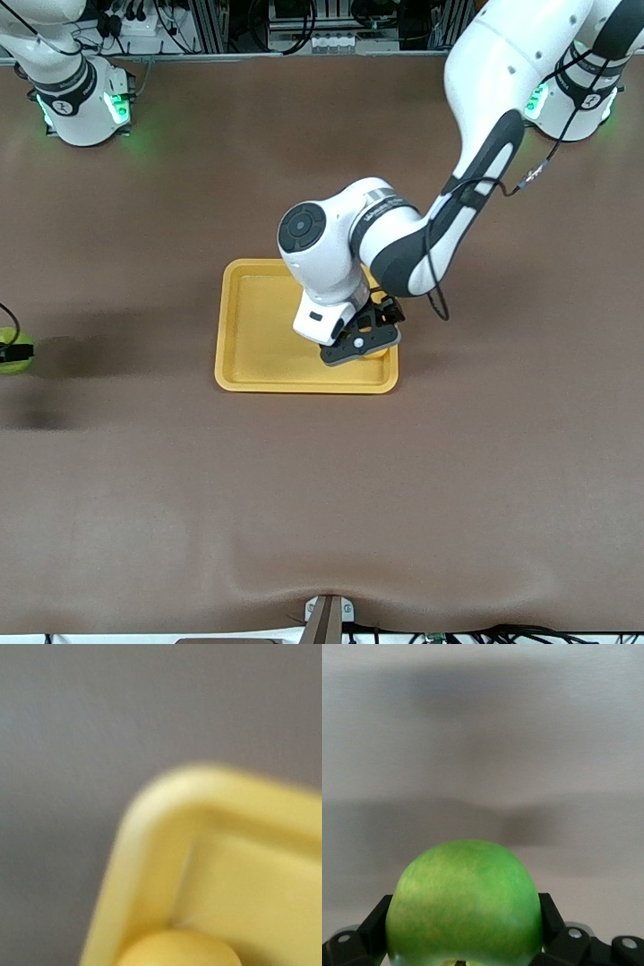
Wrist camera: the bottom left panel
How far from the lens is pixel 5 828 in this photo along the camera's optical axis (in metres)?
0.26

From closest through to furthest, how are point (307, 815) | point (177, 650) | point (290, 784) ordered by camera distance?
point (307, 815) < point (290, 784) < point (177, 650)

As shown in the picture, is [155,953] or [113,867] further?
[113,867]

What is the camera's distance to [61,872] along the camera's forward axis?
0.25m

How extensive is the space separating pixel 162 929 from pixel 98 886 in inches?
1.55

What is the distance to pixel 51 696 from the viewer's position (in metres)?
0.26

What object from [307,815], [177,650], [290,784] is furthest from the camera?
[177,650]

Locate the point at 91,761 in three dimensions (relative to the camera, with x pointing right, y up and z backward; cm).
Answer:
(-3.3, 2.1, -24.9)

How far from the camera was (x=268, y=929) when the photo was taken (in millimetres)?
212

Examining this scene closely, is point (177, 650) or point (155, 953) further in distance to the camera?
point (177, 650)

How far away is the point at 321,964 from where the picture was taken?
203 millimetres

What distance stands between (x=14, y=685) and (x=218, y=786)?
0.13m

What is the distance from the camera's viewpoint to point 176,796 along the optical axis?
0.22m

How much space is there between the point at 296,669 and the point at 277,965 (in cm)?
13.2

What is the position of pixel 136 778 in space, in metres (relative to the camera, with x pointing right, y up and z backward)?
(-0.011, 0.012, -0.243)

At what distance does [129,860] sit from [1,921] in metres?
0.09

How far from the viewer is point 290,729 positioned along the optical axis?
21.6cm

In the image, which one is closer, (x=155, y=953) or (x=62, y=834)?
(x=155, y=953)

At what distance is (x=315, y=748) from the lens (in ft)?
0.70

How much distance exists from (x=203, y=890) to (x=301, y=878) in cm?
4.6

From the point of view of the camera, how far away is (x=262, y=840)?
0.716ft

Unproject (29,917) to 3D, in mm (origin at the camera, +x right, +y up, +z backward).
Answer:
(-66, -57, -251)

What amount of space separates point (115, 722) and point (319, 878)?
4.77 inches
